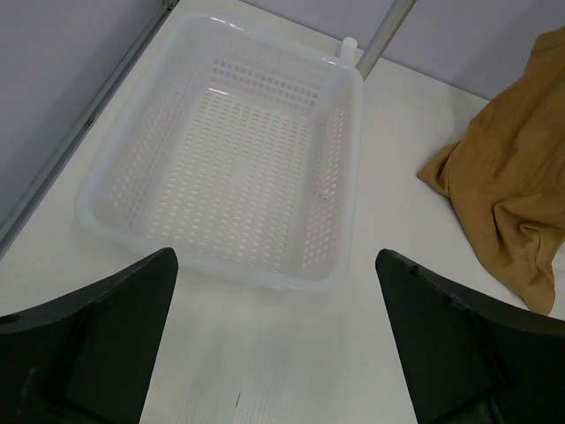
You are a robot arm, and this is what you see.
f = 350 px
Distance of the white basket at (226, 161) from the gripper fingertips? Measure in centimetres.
35
